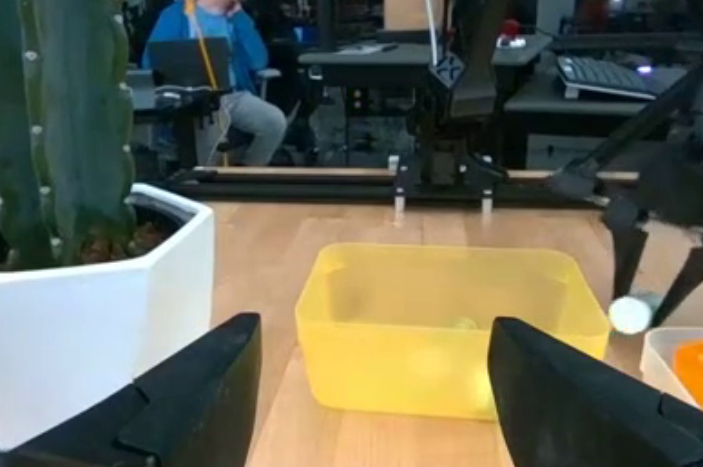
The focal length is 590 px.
Measure how far the yellow plastic bin seen at (x=401, y=303) is from the gripper's fingertips. Use inches. Just the number.
14.6
